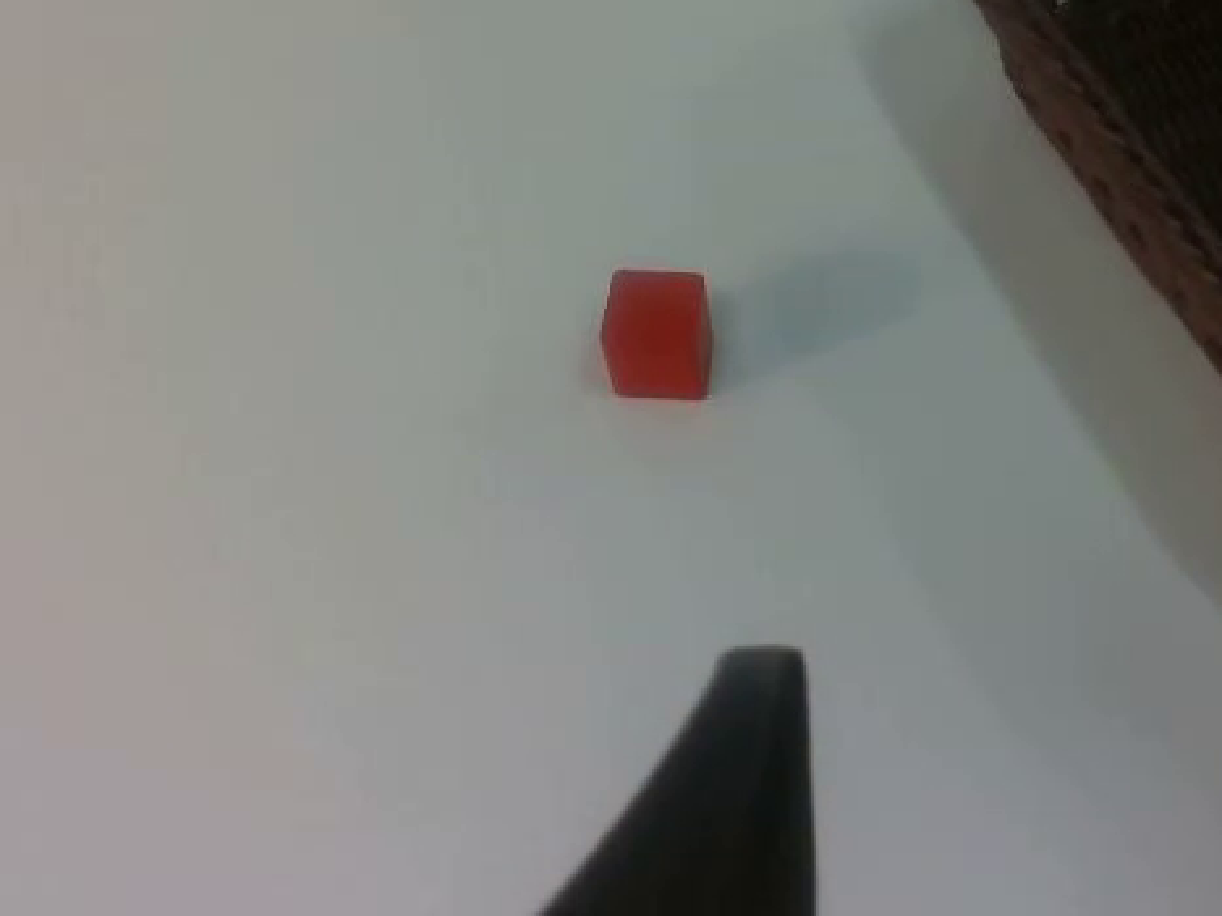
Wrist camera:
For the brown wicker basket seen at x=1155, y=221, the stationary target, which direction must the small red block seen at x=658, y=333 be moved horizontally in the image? right
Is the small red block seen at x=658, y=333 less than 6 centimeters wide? yes
